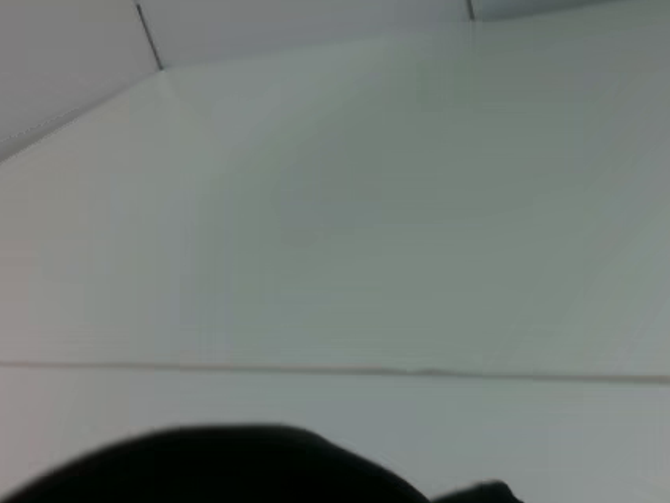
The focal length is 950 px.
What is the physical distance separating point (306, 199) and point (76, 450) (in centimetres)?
26.0

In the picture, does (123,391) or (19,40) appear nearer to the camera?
(123,391)

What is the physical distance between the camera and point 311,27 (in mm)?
1037

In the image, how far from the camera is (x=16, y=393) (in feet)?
1.655

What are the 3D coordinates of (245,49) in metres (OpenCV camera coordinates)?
(-0.101, -0.229, 1.093)

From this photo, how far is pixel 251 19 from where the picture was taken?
42.05 inches

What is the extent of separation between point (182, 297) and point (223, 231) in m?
0.089

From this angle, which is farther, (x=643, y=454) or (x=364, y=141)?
(x=364, y=141)

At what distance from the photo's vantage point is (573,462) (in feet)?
1.072

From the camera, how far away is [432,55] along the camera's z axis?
880 millimetres

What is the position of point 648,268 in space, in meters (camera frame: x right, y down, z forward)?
(0.143, 0.008, 0.430)

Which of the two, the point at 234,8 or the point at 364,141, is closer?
the point at 364,141

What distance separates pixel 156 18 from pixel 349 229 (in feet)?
2.121

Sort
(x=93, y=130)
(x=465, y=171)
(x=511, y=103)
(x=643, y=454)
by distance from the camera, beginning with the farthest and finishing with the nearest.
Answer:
(x=93, y=130) > (x=511, y=103) > (x=465, y=171) > (x=643, y=454)

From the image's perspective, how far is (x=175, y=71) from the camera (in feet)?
3.773

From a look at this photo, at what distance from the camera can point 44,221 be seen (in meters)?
0.763

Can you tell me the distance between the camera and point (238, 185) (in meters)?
0.707

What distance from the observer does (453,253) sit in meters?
0.502

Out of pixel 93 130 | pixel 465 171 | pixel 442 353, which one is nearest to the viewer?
pixel 442 353

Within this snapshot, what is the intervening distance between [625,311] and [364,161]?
1.009ft

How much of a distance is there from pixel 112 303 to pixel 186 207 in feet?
0.453

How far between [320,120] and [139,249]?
224 millimetres

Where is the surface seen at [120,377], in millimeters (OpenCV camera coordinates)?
(-106, 63, 485)
